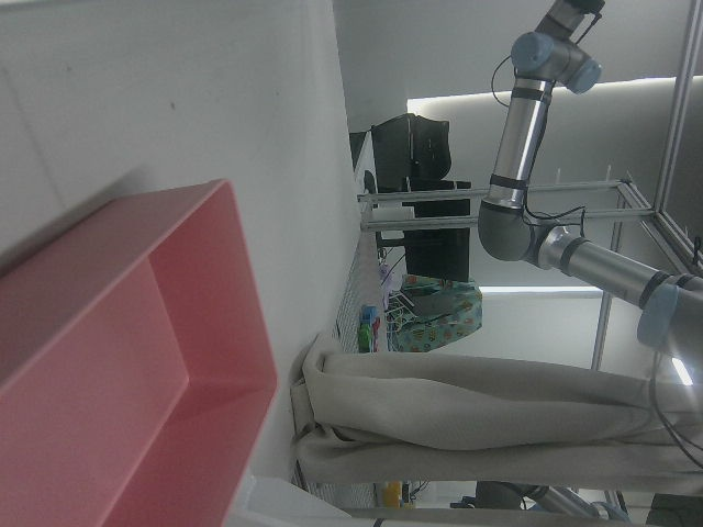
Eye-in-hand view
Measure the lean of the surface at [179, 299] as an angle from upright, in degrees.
about 1°
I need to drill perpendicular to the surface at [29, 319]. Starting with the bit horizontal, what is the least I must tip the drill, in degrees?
about 4°
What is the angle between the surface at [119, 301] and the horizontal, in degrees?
about 1°
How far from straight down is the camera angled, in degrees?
about 79°
